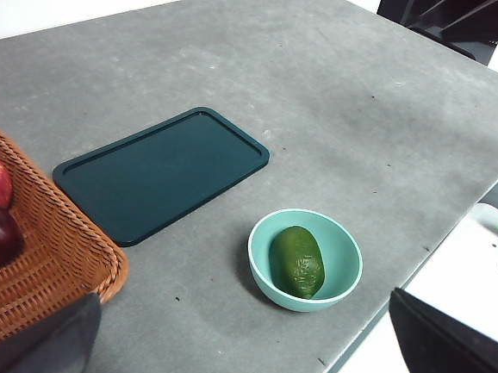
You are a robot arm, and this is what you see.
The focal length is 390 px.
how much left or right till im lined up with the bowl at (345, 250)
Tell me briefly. It's 10.9 centimeters right.
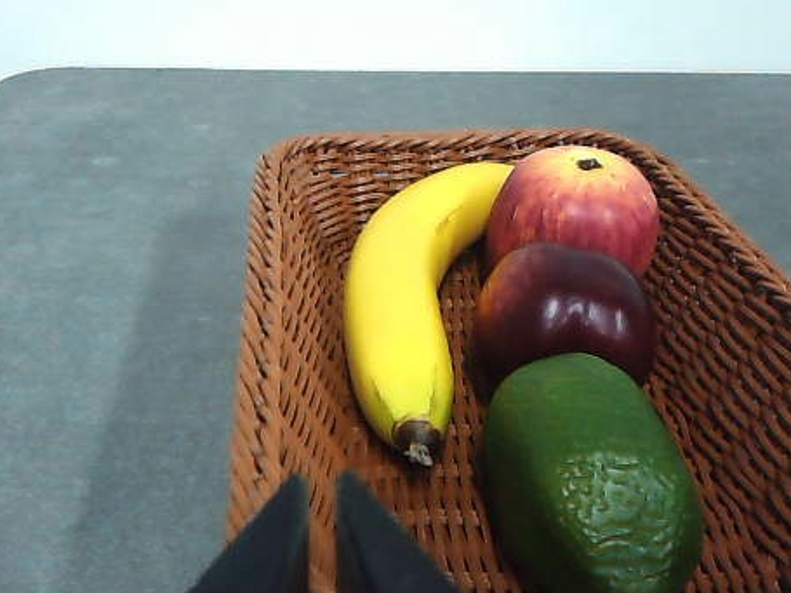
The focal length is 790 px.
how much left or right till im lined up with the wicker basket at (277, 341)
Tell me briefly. It's 1.6 centimeters left.
